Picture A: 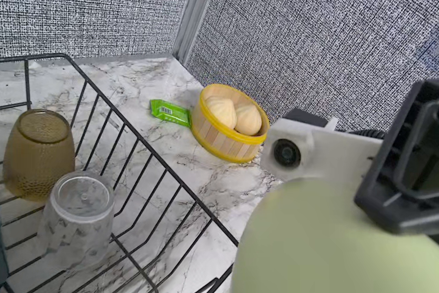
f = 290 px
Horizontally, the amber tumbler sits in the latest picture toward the left.
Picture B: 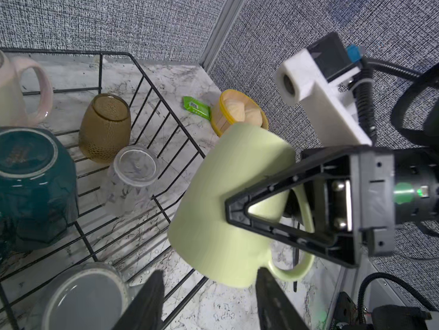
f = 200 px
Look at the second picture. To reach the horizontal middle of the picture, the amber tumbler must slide right.
